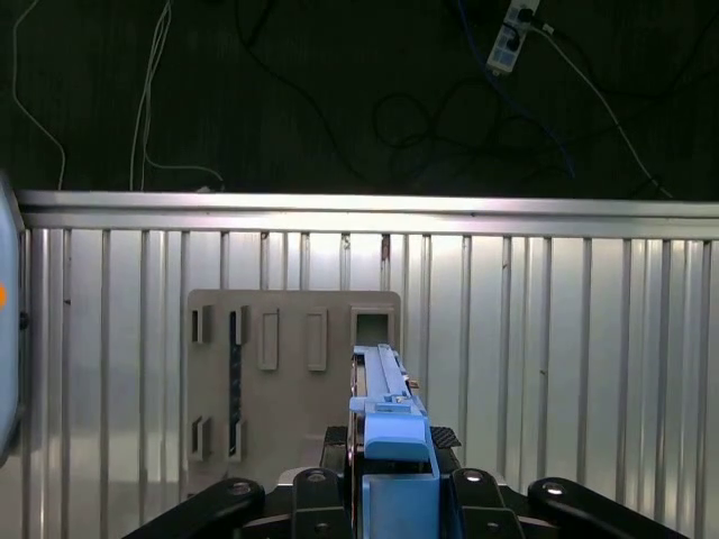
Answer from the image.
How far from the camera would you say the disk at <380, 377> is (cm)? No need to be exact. ~19 cm.
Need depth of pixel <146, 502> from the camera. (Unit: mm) ~445 mm.
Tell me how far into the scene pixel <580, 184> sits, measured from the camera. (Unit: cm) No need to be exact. ~127 cm.
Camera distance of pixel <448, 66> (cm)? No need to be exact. ~126 cm.
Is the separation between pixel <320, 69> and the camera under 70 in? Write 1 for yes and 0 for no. 1
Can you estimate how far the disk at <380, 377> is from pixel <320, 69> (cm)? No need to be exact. ~125 cm.
